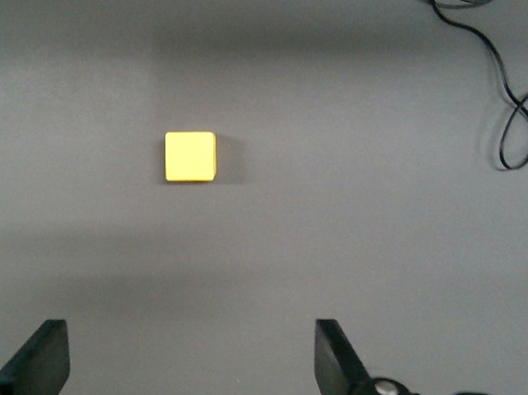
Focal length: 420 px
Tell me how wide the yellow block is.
Around 52 mm
